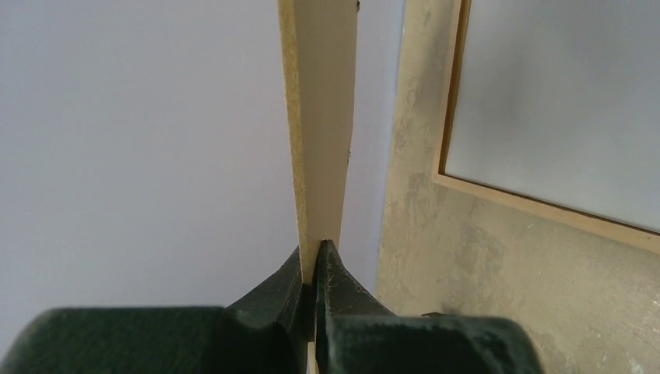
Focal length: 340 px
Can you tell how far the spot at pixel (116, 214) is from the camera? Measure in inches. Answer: 21.3 inches
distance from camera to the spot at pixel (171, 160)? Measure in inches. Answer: 21.9 inches
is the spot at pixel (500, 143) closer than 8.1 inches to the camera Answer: No
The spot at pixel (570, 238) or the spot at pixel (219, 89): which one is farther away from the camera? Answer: The spot at pixel (219, 89)
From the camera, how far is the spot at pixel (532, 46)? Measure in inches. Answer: 15.0 inches
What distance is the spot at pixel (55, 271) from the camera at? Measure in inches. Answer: 20.7 inches
